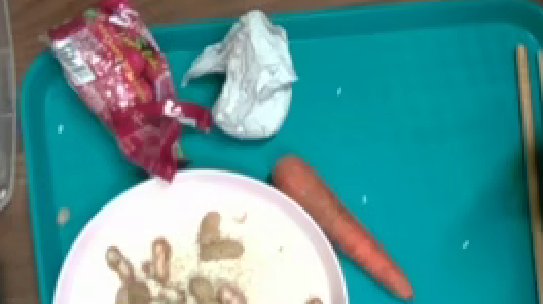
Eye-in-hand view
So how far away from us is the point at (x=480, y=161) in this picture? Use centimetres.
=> About 49.7 centimetres.
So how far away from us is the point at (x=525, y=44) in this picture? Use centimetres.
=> About 53.3 centimetres.
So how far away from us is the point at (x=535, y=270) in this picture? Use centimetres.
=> About 47.6 centimetres.
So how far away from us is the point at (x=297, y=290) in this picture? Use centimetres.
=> About 44.4 centimetres.
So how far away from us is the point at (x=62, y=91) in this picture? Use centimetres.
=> About 47.4 centimetres.
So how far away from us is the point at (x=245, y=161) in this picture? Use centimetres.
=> About 47.5 centimetres.
